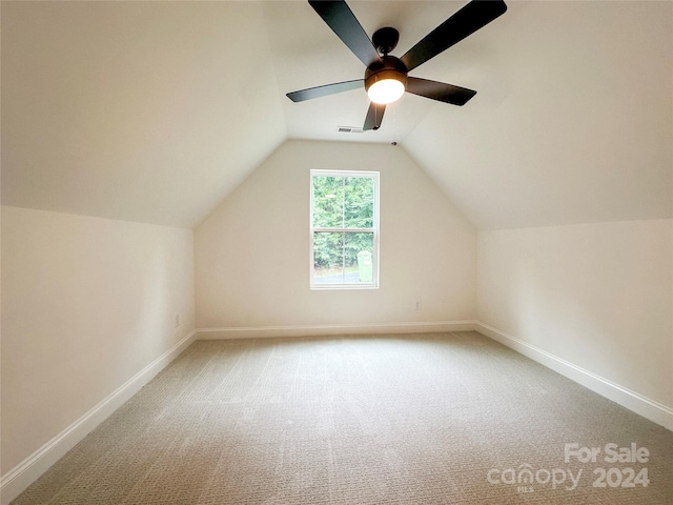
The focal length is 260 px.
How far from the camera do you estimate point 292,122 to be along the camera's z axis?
2756 mm

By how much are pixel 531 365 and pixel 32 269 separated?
3704mm

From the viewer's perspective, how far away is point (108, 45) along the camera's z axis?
1037mm

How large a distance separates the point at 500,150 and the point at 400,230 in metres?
1.45

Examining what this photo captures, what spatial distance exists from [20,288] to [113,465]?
3.28 feet

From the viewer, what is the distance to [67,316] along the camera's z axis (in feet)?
4.90

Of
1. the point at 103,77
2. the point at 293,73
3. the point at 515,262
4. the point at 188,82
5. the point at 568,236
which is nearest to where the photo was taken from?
the point at 103,77

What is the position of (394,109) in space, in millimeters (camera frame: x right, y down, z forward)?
(544, -1328, 2461)

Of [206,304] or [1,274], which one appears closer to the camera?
[1,274]

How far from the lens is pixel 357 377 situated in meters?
2.29

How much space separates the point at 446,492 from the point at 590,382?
176cm

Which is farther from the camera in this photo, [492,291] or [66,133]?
[492,291]

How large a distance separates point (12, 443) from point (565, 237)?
12.5 feet

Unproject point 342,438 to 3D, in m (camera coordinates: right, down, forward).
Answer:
(0.03, 1.09, 1.55)

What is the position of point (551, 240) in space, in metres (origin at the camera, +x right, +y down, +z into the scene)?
(2.00, -0.11, 2.45)

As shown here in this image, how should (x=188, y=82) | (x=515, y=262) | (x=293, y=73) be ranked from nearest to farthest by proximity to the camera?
(x=188, y=82)
(x=293, y=73)
(x=515, y=262)

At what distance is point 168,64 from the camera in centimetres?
129

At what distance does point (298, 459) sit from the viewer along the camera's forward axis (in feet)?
4.60

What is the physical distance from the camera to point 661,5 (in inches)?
41.2

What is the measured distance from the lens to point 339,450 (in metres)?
1.46

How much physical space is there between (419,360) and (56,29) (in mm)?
3076

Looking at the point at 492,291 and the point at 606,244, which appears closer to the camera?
the point at 606,244

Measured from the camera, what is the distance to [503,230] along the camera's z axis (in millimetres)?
3055
